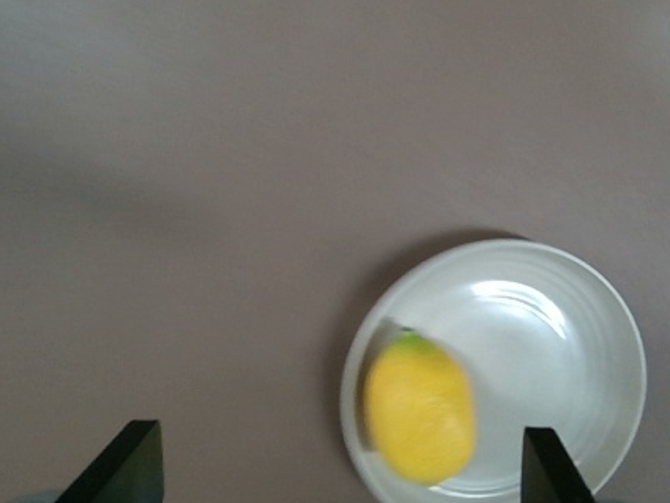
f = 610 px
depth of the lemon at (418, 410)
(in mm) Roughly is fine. 345 millimetres
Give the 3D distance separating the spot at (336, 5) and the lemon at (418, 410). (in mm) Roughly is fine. 241 millimetres
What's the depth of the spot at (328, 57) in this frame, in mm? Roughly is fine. 364 millimetres
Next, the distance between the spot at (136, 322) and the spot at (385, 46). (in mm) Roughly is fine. 225 millimetres
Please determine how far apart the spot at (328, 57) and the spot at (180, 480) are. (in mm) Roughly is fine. 279 millimetres
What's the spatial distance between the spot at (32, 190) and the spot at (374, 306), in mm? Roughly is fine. 210 millimetres
